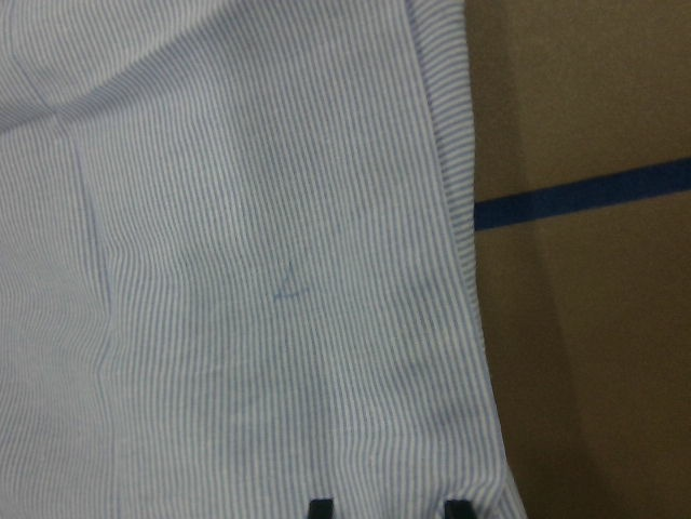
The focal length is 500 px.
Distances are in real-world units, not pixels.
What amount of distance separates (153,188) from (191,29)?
6.4 centimetres

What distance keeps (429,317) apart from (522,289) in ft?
0.11

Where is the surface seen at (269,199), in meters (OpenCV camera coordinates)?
(-0.030, -0.022, 0.191)

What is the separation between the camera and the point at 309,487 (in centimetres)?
18.3

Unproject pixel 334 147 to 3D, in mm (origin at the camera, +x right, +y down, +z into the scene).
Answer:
(-5, -41, 186)

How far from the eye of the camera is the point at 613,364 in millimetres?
162

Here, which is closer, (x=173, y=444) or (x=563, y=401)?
(x=563, y=401)

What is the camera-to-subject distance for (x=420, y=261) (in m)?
0.17

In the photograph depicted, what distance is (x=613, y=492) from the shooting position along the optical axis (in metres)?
0.16

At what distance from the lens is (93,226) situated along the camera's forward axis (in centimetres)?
22.0

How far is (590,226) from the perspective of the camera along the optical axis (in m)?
0.16

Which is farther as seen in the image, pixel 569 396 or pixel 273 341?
pixel 273 341

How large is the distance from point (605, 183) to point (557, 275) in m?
0.03

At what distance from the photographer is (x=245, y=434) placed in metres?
0.19

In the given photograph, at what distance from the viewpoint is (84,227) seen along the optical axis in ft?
0.73

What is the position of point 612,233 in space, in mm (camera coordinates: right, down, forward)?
(86, -8, 161)

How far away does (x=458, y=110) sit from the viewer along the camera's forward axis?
0.17 metres

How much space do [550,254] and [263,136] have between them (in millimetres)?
112

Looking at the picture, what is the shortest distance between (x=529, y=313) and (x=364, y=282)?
57 mm

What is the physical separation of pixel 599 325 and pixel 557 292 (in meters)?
0.02

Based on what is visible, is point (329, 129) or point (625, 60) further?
point (329, 129)
